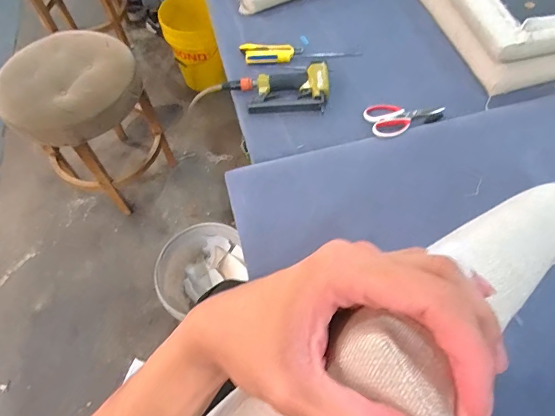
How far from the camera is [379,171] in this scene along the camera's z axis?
2.931 ft

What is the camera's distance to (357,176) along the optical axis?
89.6 cm

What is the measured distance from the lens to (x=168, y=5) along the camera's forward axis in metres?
1.767

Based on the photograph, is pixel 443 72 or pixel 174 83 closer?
pixel 443 72

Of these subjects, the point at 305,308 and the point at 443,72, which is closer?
the point at 305,308

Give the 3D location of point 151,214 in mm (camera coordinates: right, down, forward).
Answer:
(-538, 27, 1742)

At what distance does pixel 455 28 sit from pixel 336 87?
0.353m

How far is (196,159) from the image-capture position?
1822 millimetres

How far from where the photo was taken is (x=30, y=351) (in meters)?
1.542

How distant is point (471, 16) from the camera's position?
96.6 cm

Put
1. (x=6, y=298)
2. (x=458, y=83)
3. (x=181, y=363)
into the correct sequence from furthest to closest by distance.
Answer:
1. (x=6, y=298)
2. (x=458, y=83)
3. (x=181, y=363)

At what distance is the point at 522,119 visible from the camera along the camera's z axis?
905 mm

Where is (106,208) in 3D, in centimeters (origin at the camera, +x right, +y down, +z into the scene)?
(-72.5, 0.3, 172.7)

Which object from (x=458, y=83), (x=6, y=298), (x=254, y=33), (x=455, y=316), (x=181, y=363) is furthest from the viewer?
(x=6, y=298)

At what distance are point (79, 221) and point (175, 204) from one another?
15.72 inches

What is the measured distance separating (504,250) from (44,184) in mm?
1875

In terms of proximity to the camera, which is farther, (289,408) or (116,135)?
(116,135)

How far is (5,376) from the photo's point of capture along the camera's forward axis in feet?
4.946

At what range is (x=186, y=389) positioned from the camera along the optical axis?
9.21 inches

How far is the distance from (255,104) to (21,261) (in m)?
1.279

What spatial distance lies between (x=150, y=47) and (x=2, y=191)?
41.70 inches

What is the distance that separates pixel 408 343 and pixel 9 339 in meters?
1.782

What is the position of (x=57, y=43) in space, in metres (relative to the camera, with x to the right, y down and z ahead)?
(-0.739, -0.554, 1.371)
